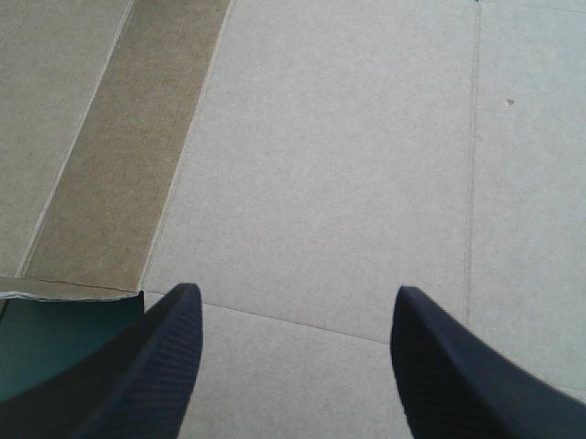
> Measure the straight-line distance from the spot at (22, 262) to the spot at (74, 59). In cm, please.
15.6 centimetres
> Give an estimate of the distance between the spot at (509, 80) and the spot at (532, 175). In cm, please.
7.5 centimetres
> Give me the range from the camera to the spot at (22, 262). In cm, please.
28.3 centimetres
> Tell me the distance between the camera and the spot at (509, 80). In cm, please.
32.9 centimetres
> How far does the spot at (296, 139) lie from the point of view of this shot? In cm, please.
31.1 centimetres
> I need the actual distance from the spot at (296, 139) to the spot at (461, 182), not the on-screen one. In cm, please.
11.4 centimetres
